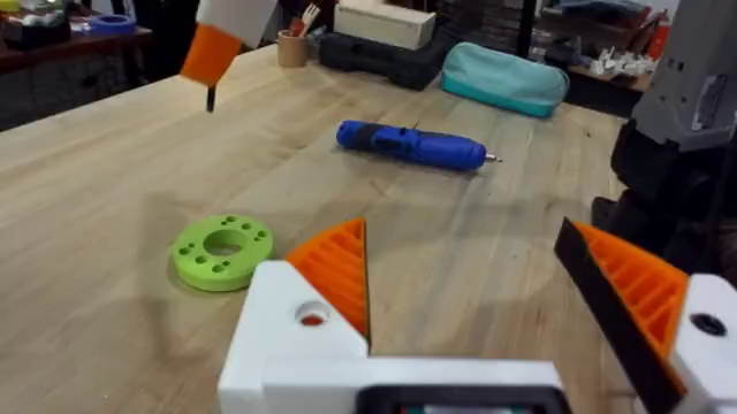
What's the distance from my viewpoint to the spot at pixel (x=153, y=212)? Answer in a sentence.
In camera coordinates, the spot at pixel (x=153, y=212) has a depth of 42.6 cm.
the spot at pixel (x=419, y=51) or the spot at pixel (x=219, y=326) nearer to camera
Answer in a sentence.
Looking at the spot at pixel (x=419, y=51) and the spot at pixel (x=219, y=326), the camera sits closer to the spot at pixel (x=219, y=326).
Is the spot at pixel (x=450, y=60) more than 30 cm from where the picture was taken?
yes
